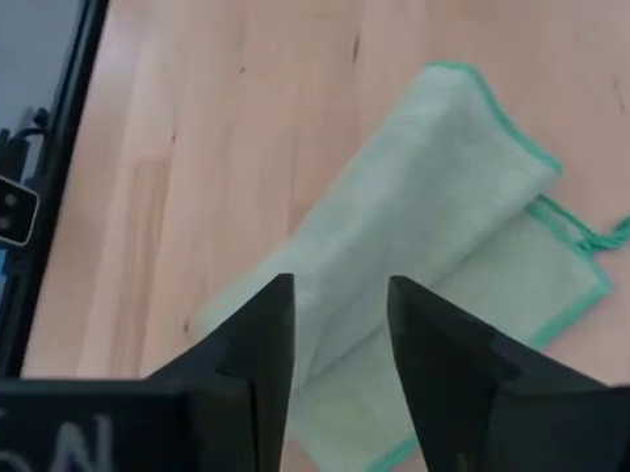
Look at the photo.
The camera sees the surface at (9, 199) at a depth of 29 cm.
The surface at (310, 75) sits deeper in the scene than the darker green hem located at (578, 316), by 8 cm.
The surface at (264, 161) is at a depth of 30 cm.
The surface at (8, 300) sits 30 cm from the camera.
From the lens, the surface at (7, 273) is about 30 cm away.
The surface at (135, 173) has a depth from the camera of 32 cm.
The range from the camera to the surface at (465, 327) is 8 cm.
